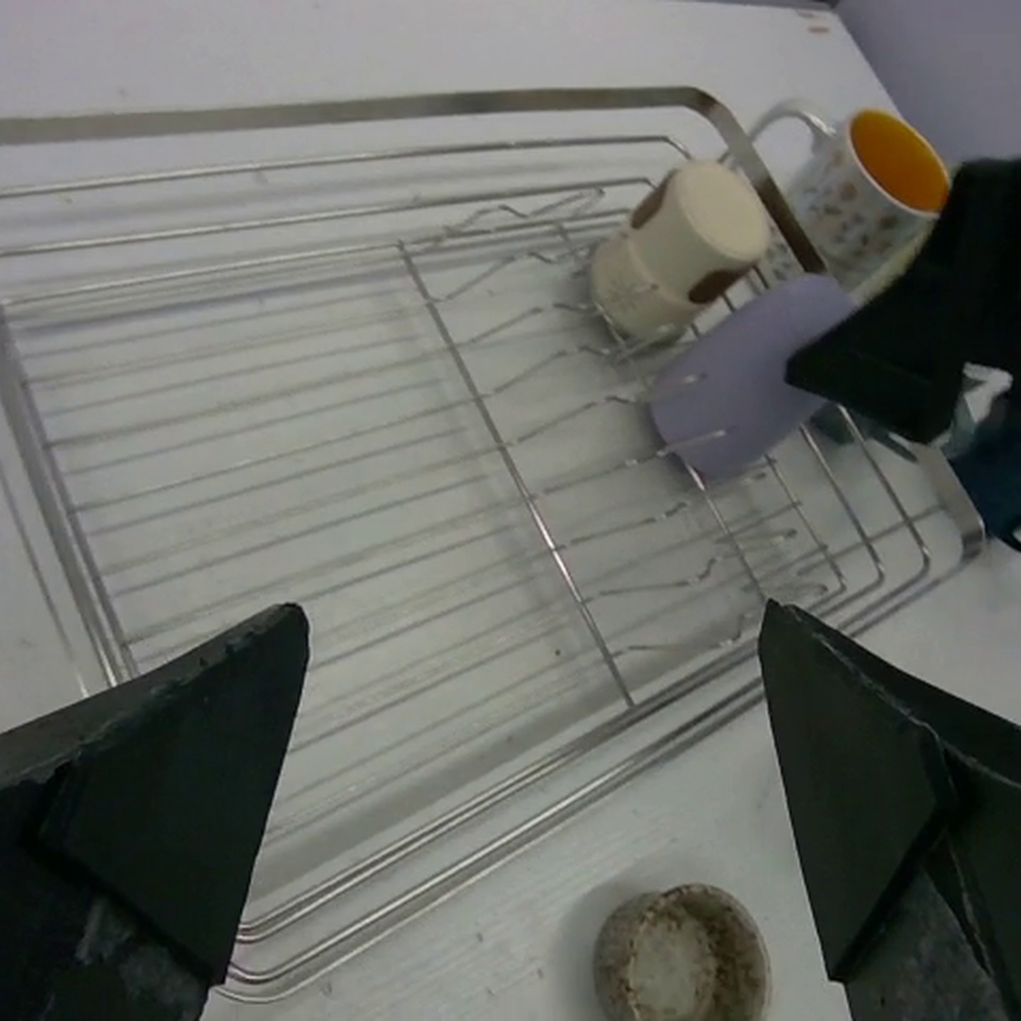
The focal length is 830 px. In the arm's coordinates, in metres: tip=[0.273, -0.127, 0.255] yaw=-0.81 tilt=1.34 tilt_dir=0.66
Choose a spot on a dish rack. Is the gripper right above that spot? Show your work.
Dish rack: pixel (286, 352)
Where the gripper would land: (309, 821)
Gap right in the picture ≈ -0.044 m
Gap up in the picture ≈ 0.226 m
Picture right, in the arm's axes = (cos(yaw), sin(yaw)) = (cos(-0.81), sin(-0.81)) = (0.689, -0.724)
Picture up, in the arm's axes = (-sin(yaw), cos(yaw)) = (0.724, 0.689)
Move = gap right × picture right + gap up × picture up = -0.044 × (0.689, -0.724) + 0.226 × (0.724, 0.689) = (0.133, 0.188) m
Target = tip + move = (0.273, -0.127) + (0.133, 0.188) = (0.406, 0.061) m
Distance to move = √(0.133² + 0.188²) = 0.230 m
Lined up (within 0.02 m)? 0.230 ≥ 0.02, so no
